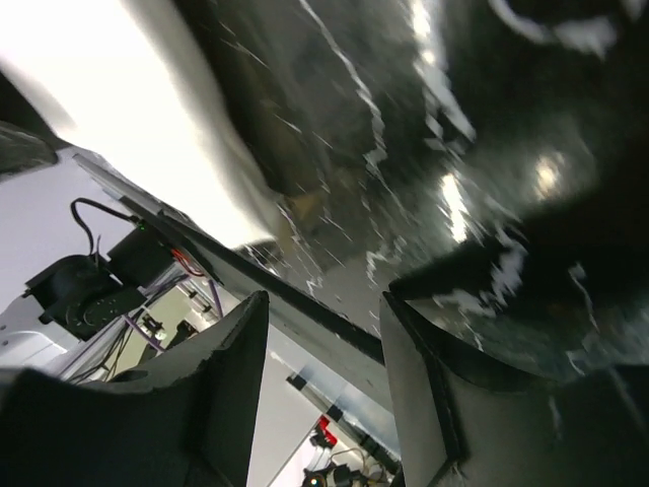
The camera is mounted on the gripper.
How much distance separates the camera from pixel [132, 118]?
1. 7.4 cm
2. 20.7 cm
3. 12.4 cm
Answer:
3
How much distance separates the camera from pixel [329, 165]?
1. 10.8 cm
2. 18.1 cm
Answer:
1
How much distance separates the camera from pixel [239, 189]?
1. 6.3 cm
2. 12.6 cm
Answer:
2
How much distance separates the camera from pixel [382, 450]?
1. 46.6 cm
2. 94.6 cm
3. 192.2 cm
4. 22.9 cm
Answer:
2
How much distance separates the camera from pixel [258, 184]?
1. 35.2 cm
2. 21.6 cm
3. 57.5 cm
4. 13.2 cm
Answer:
4
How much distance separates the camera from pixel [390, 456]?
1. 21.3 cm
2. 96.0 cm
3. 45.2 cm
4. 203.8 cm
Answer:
2
